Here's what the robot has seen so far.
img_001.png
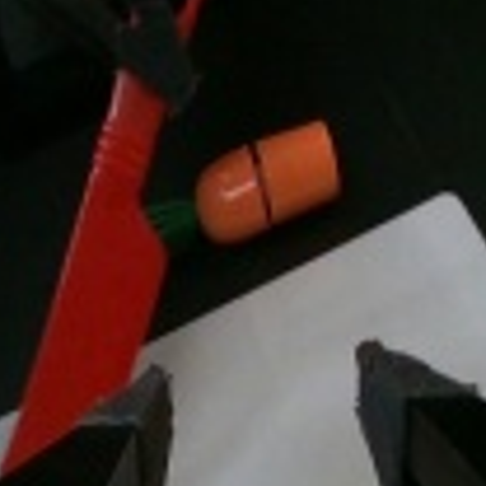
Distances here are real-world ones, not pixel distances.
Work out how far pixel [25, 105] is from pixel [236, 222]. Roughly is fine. 18 centimeters
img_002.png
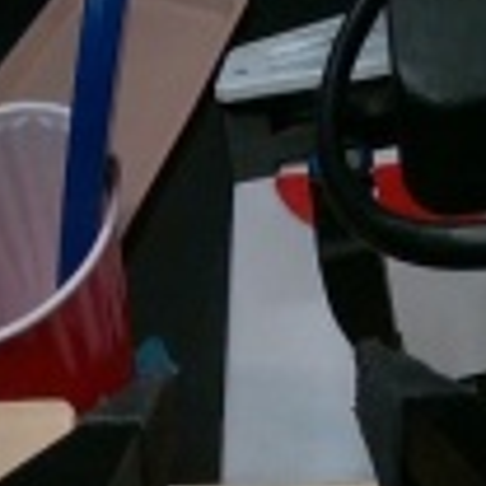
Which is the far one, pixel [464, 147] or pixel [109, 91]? pixel [109, 91]
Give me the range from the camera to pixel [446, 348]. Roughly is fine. 32 centimeters
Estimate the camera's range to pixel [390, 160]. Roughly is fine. 38 centimeters
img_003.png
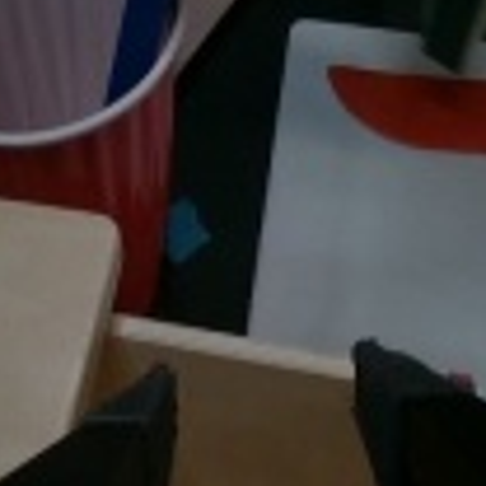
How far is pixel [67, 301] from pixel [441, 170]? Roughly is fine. 21 centimeters
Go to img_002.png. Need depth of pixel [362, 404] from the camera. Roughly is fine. 14 centimeters
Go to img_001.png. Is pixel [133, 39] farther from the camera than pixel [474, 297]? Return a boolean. false
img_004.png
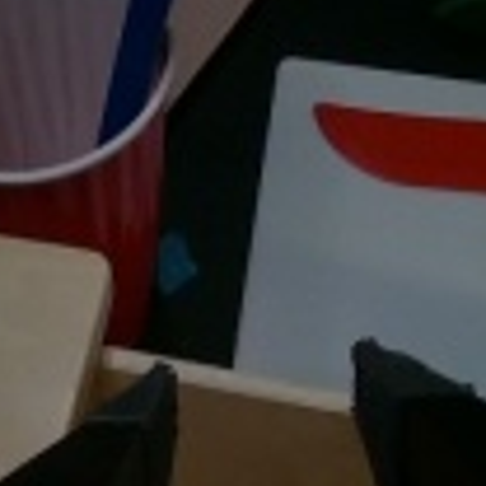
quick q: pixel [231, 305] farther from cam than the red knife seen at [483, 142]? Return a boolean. false
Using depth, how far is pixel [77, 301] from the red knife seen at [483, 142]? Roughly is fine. 25 centimeters
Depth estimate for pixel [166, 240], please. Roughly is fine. 33 centimeters
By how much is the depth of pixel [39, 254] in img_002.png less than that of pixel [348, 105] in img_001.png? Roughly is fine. 11 centimeters
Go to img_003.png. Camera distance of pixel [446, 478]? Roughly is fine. 10 centimeters
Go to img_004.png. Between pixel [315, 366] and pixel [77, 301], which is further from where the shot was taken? pixel [315, 366]
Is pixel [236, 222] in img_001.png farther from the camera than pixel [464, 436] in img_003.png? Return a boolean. true
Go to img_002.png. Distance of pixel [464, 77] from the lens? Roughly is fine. 15 centimeters
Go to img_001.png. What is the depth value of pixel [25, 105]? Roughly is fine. 46 centimeters
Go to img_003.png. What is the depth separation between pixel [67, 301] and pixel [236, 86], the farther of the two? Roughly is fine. 19 centimeters
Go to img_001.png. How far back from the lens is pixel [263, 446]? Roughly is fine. 31 centimeters
